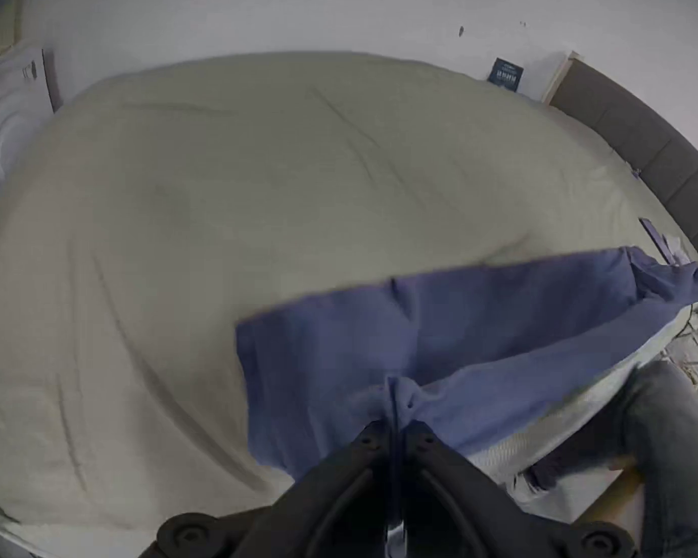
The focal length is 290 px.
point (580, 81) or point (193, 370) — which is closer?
point (193, 370)

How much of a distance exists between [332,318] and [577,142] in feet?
3.371

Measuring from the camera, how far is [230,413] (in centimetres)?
17.1

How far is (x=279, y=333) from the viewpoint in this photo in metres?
0.197

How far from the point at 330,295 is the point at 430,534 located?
0.601 ft

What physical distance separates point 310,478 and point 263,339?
5.42 inches

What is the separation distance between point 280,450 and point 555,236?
1.386 feet

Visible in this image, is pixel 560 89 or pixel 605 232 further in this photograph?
pixel 560 89

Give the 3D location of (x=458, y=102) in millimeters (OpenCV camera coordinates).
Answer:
(251, -453, 600)

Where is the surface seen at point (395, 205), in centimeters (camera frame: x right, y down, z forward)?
(4.9, -8.1, 30.7)

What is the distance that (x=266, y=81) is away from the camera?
511 mm

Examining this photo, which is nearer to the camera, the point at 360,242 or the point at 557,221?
the point at 360,242

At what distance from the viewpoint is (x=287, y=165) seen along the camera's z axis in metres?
0.327

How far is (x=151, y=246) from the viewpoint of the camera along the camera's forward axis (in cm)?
24.0

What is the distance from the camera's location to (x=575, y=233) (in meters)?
0.359

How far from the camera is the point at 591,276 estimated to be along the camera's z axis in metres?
0.275

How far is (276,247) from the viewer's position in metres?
0.254

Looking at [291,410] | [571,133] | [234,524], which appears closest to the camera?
[234,524]

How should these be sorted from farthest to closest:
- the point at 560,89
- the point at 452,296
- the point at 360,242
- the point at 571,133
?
the point at 560,89 → the point at 571,133 → the point at 360,242 → the point at 452,296

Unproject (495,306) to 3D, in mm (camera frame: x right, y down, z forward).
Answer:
(133, 24, 237)

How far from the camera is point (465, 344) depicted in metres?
0.210

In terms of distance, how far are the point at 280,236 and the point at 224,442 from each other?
177mm

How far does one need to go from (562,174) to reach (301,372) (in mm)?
655
